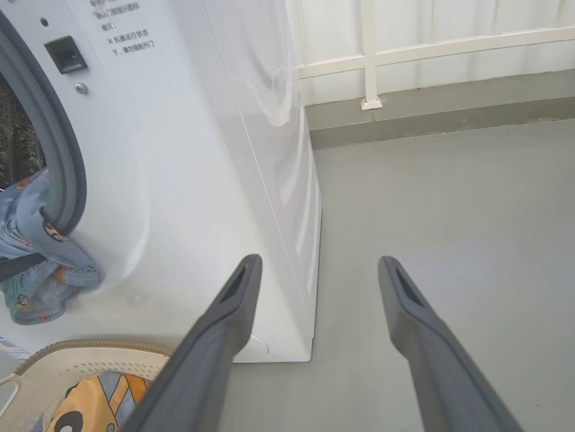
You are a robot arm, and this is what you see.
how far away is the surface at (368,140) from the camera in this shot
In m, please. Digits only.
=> 0.874
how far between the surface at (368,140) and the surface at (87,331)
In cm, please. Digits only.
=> 79.7
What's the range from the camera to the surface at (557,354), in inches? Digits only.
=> 13.9
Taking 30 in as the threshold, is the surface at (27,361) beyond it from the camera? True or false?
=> false
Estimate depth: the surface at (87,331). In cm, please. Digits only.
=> 42.4
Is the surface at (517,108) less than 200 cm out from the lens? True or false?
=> true
